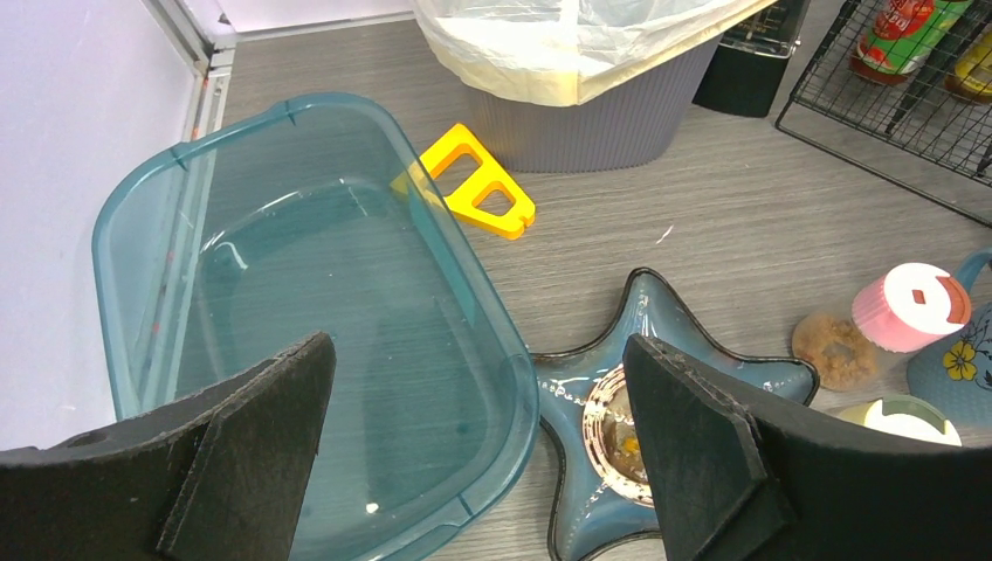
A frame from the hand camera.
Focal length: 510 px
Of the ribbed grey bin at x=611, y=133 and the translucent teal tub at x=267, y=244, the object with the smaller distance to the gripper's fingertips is the ribbed grey bin.
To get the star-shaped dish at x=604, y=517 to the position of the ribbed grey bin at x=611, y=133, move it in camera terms 0.03 m to the right, 0.28 m up and 0.10 m forward.
